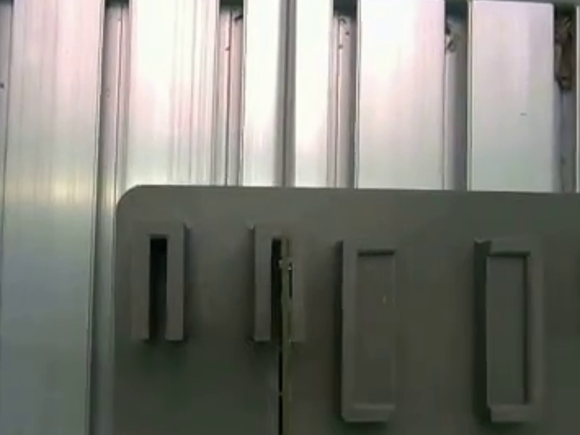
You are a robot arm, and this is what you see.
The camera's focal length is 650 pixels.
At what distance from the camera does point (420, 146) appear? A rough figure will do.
It's 23 cm away.
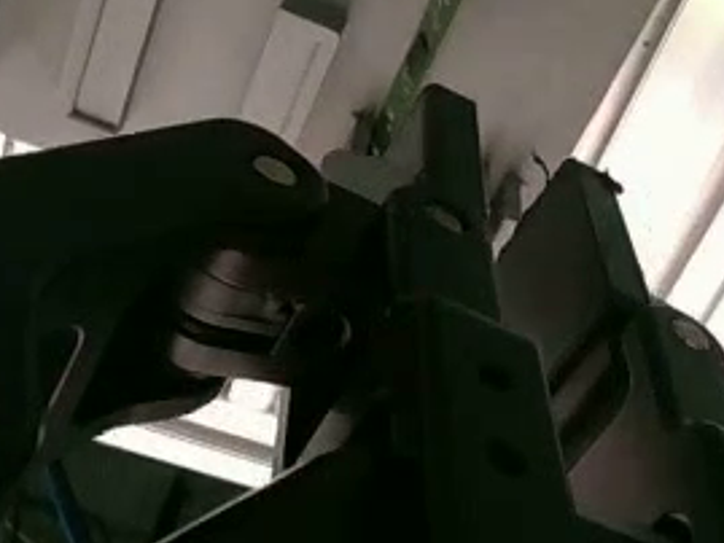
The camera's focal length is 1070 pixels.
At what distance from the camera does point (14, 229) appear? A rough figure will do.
It's 9 cm away.
